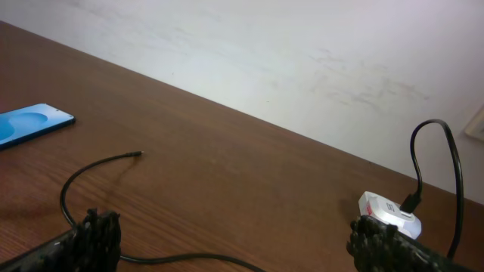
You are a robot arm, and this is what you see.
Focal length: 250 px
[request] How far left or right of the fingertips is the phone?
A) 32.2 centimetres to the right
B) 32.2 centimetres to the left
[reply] B)
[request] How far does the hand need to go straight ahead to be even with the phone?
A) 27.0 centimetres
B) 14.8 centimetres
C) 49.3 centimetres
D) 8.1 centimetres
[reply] A)
